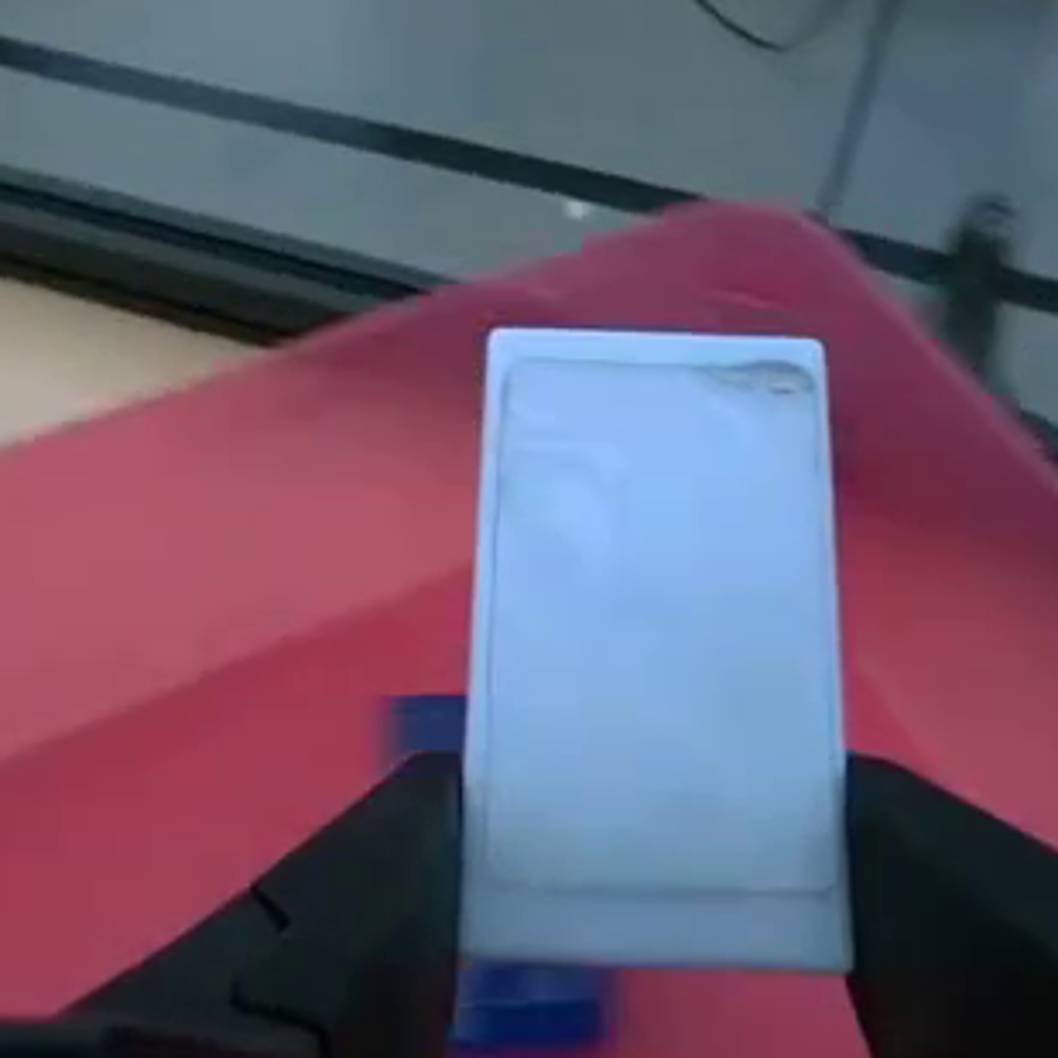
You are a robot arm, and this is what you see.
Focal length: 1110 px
<question>width of the white block? Give it in centimeters. Answer in a sentence.</question>
<answer>Side to side, the width of the white block is about 3.3 cm.</answer>
<question>how long the white block in real life
Give it in centimeters. Answer in a sentence.</question>
<answer>The actual length of the white block is close to 6.0 cm.</answer>
